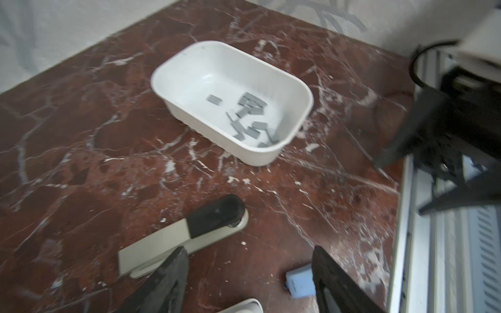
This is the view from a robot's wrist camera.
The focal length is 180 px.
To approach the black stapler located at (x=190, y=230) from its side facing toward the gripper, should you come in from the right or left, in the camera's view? Right
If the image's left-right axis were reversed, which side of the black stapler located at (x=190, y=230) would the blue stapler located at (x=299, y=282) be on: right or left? Left
